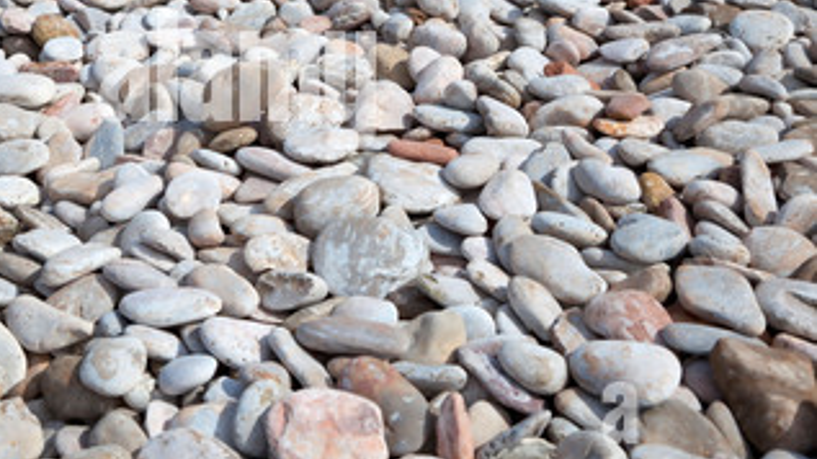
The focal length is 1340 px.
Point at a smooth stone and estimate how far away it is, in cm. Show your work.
Position in the image: (326, 431)
Edges: (266, 429), (385, 437)
Size in the image = sqrt((385 - 266)^2 + (437 - 429)^2) = 119 px
True size: about 4.7 cm
Depth = focal length * true size / size in the image = 1340 * 4.7 / 119 = 52.9 cm
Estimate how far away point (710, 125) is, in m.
0.676
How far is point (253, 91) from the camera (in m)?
0.697
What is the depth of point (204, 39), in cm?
78.1
